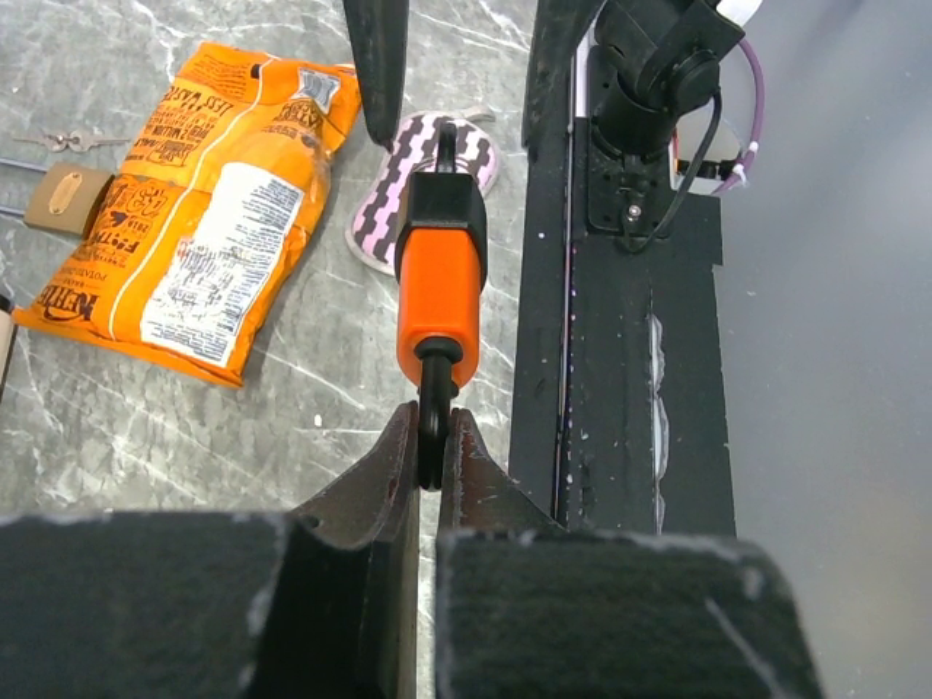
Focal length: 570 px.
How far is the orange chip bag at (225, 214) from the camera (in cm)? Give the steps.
Actual size: about 15.5 cm
Opposite edges: (123, 165), (304, 252)
Size in the image = sqrt((304 - 123)^2 + (252 - 165)^2) = 201 px
Distance from the camera = focal length * actual size / size in the image = 570 * 15.5 / 201 = 44.0 cm
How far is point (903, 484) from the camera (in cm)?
40.9
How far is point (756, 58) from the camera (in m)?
0.538
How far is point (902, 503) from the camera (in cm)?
40.4
